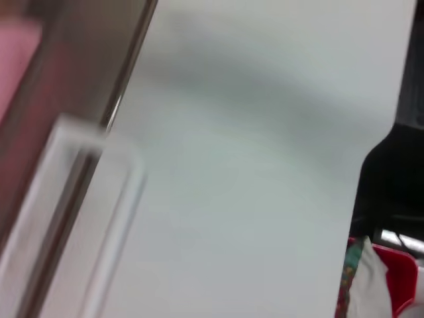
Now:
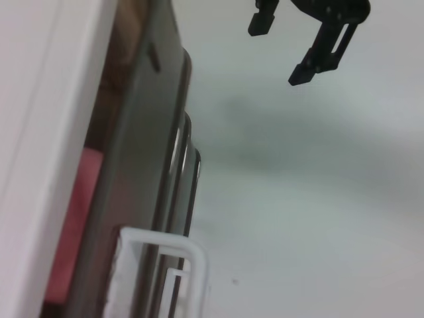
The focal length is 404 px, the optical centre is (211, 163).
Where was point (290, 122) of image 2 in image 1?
[195, 83]
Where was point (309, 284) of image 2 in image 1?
[191, 241]
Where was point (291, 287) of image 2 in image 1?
[173, 242]
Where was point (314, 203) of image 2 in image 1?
[207, 163]
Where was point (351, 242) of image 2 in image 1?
[237, 204]
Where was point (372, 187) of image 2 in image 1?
[264, 155]
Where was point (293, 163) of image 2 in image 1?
[193, 123]
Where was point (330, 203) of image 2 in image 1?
[223, 166]
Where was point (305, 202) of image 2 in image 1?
[198, 162]
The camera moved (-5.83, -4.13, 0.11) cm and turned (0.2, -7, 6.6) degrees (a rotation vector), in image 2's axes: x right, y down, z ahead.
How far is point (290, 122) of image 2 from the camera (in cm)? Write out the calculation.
Match in image 1: (195, 83)
Lens distortion: small
Corrected for the turn = (195, 83) rotated by (-0.2, 7, -6.6) degrees = (235, 84)
Shift in x = 235 - 290 = -55 px
Pixels from centre = 235 - 211 = 24 px
Depth = (focal length × move right - pixels from centre × move ahead) / shift = (404 × (-5.83) - 24 × 0.11) / (-55) = (-2355.32 - 2.64) / (-55) = -2357.96 / (-55) = 42.9 cm
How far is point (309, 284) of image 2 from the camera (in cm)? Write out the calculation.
Match in image 1: (191, 241)
Lens distortion: small
Corrected for the turn = (191, 241) rotated by (-0.2, 7, -6.6) degrees = (250, 242)
Shift in x = 250 - 309 = -59 px
Pixels from centre = 250 - 211 = 39 px
Depth = (focal length × move right - pixels from centre × move ahead) / shift = (404 × (-5.83) - 39 × 0.11) / (-59) = (-2355.32 - 4.29) / (-59) = -2359.61 / (-59) = 40.0 cm
